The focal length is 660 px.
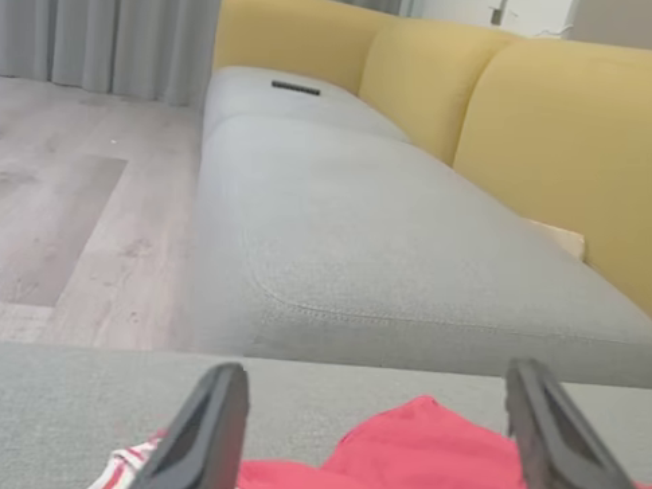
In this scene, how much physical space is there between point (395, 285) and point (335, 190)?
0.305 meters

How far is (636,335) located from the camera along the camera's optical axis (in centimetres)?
77.2

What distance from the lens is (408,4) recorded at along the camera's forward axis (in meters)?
3.602

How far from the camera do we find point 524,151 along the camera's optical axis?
1379 mm

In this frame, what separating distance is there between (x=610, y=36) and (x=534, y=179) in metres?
0.642

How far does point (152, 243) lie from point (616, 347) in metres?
1.208

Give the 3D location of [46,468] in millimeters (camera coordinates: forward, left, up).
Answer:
(309, 133, -106)

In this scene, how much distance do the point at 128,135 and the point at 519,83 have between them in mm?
1776

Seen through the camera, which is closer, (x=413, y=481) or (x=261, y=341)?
(x=413, y=481)

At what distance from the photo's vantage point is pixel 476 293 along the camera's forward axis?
2.446ft

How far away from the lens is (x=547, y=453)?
3.16 inches

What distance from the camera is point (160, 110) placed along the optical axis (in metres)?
3.425

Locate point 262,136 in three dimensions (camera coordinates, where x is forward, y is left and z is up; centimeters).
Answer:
(134.9, 12.3, 21.0)

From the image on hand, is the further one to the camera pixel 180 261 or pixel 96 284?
pixel 180 261

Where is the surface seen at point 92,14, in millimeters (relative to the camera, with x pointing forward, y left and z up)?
(3513, 1163, 1143)

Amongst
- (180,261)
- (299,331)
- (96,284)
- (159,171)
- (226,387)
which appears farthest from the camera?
(159,171)

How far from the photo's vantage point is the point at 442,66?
75.51 inches

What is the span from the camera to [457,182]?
1316 millimetres

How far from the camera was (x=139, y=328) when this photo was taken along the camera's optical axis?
1247mm

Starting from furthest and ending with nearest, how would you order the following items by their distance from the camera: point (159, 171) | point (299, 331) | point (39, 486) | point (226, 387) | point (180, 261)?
1. point (159, 171)
2. point (180, 261)
3. point (299, 331)
4. point (39, 486)
5. point (226, 387)

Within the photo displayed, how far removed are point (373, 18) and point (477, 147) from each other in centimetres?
144.5

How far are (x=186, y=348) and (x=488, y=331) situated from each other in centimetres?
65.3
